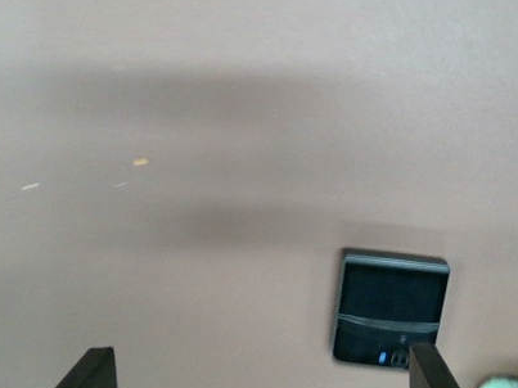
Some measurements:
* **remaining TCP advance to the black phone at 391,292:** 6.6 inches.
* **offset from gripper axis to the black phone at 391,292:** Right 3.0 inches and down 1.6 inches.
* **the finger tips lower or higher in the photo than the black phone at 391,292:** Lower.
